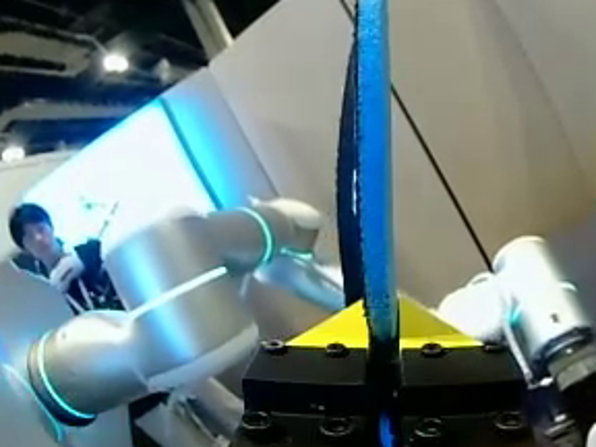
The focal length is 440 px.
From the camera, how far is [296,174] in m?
2.052

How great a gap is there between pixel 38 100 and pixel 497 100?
615.2 cm

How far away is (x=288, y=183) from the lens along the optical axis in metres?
2.100

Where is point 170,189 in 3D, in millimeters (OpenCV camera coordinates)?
(-615, -144, 2037)

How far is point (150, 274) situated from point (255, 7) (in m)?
6.108

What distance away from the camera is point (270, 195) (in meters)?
2.163

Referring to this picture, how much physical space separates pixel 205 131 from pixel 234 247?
1.688m

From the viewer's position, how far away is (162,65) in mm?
5761

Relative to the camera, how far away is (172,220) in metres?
0.457

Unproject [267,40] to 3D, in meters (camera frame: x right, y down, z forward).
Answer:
(-0.154, -0.801, 1.817)

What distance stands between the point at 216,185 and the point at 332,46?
0.874 meters

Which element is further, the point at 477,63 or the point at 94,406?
the point at 477,63

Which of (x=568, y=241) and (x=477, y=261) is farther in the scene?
(x=477, y=261)

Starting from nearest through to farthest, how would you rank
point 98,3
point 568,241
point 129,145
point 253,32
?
point 568,241 < point 253,32 < point 129,145 < point 98,3

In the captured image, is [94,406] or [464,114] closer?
[94,406]

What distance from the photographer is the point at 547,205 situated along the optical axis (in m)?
1.765

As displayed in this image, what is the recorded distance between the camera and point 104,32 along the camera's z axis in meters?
5.124

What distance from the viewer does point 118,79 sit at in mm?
5695

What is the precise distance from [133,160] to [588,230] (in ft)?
6.251

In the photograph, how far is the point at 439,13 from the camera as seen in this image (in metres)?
1.623

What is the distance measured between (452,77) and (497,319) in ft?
4.493

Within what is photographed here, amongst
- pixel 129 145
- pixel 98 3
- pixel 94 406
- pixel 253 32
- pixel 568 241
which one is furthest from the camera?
pixel 98 3

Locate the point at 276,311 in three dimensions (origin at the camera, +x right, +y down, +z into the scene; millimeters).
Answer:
(-120, 451, 2210)
